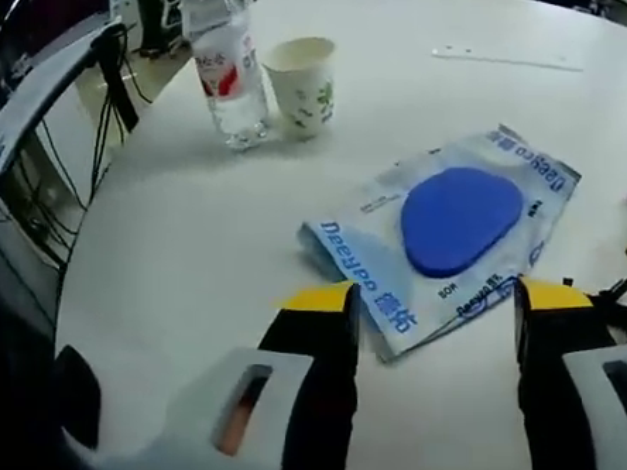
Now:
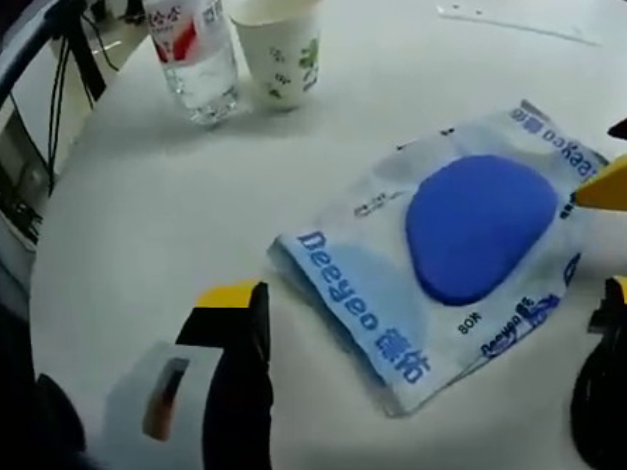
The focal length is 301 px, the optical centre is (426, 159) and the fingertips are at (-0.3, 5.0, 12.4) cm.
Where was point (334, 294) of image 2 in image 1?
[346, 264]
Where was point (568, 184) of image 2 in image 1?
[535, 188]
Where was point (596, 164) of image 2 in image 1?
[561, 172]
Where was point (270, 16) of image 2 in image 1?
[296, 64]
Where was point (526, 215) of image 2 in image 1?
[496, 212]
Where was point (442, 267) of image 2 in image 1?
[428, 250]
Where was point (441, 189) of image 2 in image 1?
[428, 193]
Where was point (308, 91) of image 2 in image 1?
[325, 122]
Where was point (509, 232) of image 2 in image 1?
[482, 225]
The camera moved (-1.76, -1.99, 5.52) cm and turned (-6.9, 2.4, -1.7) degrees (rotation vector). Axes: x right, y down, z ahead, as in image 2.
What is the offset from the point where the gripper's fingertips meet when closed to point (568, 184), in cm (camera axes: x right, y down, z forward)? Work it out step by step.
Same point in image 1: (535, 188)
Lens distortion: too large to triangulate
Estimated depth ~ 20.3 cm
Right of the camera ~ 10.4 cm
Down from the camera ~ 1.8 cm
From the fingertips = (right, down, depth) - fingertips = (10.4, 1.8, 20.3) - (-0.3, 5.0, 12.4) = (10.7, -3.2, 7.9) cm
Would the fingertips close on that exact spot? no
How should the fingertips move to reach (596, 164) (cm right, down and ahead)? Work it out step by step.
Same point in image 1: (561, 172)
Lens distortion: too large to triangulate
Estimated depth ~ 20.7 cm
Right of the camera ~ 13.2 cm
Down from the camera ~ 0.4 cm
From the fingertips = (right, down, depth) - fingertips = (13.2, 0.4, 20.7) - (-0.3, 5.0, 12.4) = (13.5, -4.6, 8.3) cm
Would the fingertips close on that exact spot? no
